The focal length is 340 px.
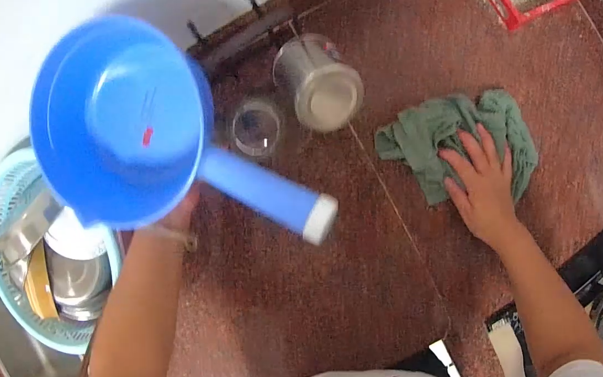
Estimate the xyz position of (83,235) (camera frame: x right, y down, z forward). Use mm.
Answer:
(-302, 69, 397)

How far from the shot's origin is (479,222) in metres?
0.399

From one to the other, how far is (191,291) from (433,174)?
0.400 meters

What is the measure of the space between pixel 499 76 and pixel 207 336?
617mm

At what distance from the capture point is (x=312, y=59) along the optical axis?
13.69 inches

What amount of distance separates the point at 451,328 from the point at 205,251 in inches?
15.48

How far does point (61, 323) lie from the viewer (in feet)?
1.368

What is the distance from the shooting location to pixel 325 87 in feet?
1.080

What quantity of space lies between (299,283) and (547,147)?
1.427 feet

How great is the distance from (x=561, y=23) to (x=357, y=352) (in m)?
0.649

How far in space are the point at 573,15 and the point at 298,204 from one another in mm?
607

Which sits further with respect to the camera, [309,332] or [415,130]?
[309,332]

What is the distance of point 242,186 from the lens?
0.795 ft

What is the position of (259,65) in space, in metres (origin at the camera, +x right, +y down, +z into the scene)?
(-0.062, -0.177, 0.467)

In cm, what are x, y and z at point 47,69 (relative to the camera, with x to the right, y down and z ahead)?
(-22.4, -9.9, 22.2)

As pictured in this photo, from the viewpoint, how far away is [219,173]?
244 millimetres

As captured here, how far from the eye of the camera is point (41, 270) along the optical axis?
34.4 cm

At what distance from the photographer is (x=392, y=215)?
0.461m

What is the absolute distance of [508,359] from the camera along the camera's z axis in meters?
0.253
